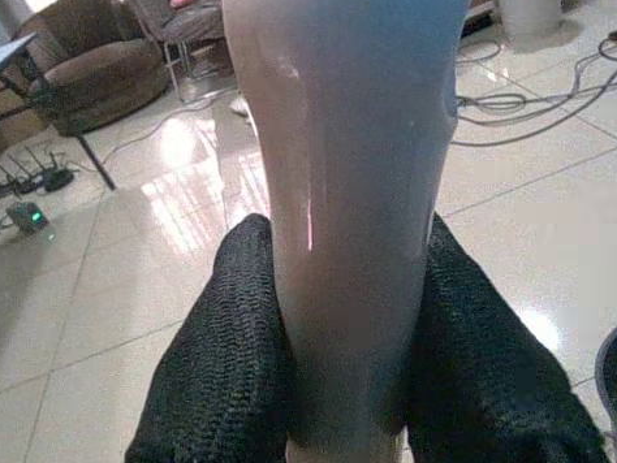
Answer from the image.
(1) Would you say the point at (365, 449) lies more than 3.5 cm from where the camera is? Yes or no?
Solution: yes
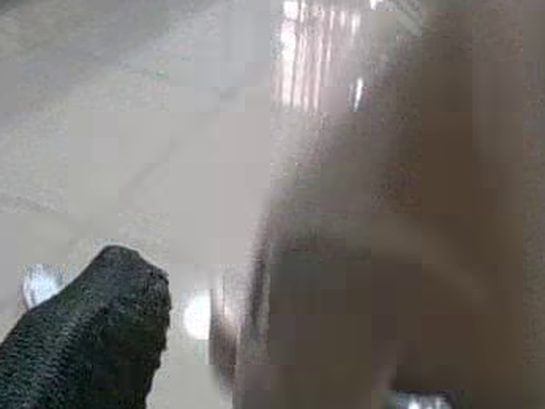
(2) Would you say the point at (154, 315) lies more than 4 cm from where the camera is? Yes or no?
Solution: yes
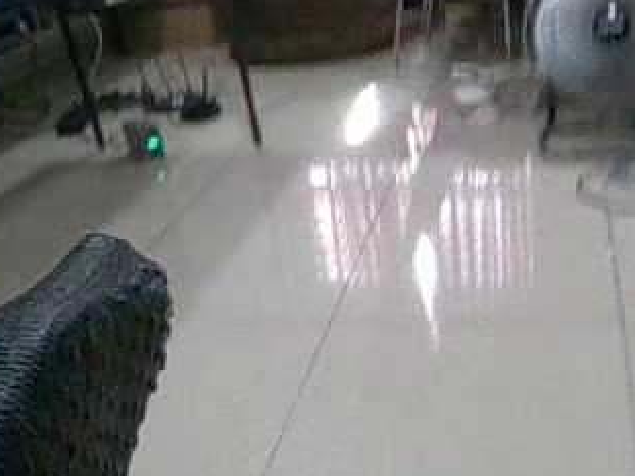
(3) Would you say the point at (276, 452) lies more than 300 cm from where the camera is? Yes or no?
Solution: no
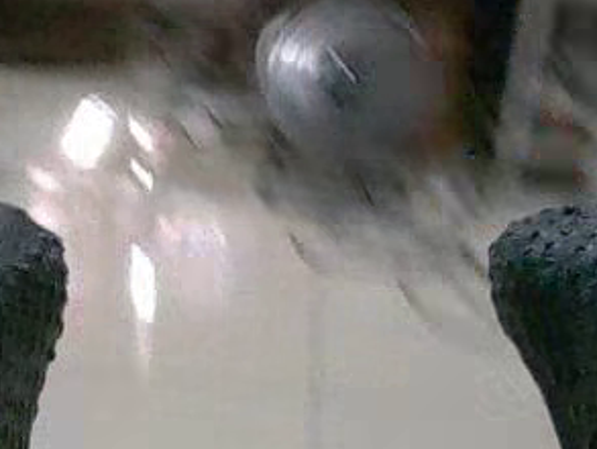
(4) Would you say the point at (579, 411) lies more than 7 cm from where the camera is? Yes or no?
Solution: yes
